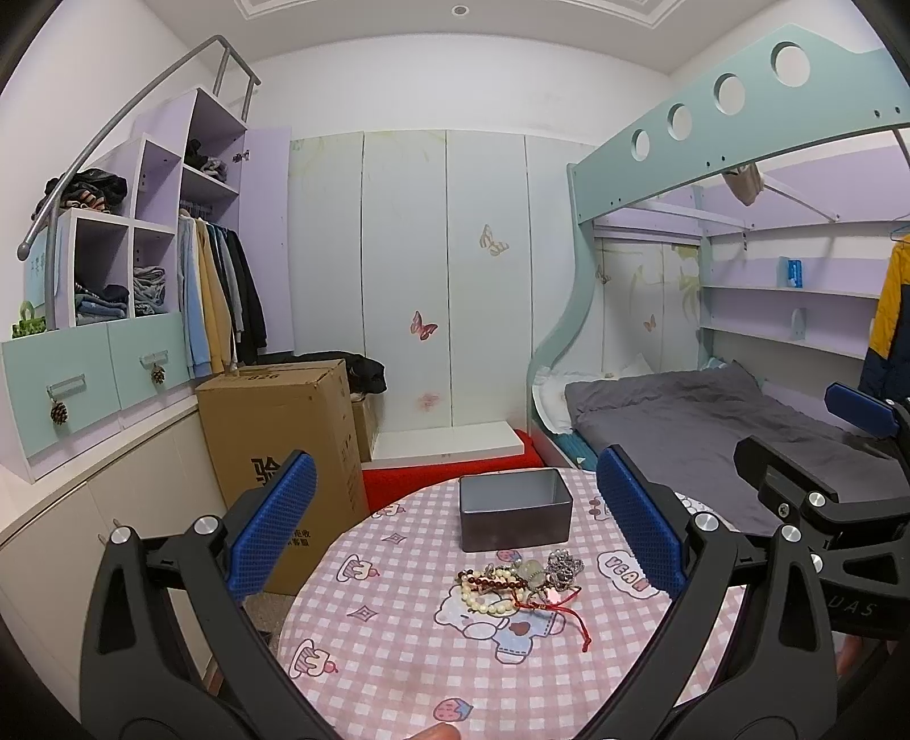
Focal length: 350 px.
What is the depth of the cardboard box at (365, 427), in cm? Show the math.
Physical span ≈ 27.1 cm
Edges: (361, 393), (370, 461)
Span in pixels = √((370 - 361)² + (461 - 393)²) = 69 px
Distance = focal length · physical span / span in pixels = 350 · 27.1 / 69 = 137.5 cm
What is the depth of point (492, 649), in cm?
24.1
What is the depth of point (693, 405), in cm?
123.5
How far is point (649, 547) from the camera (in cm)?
7.0
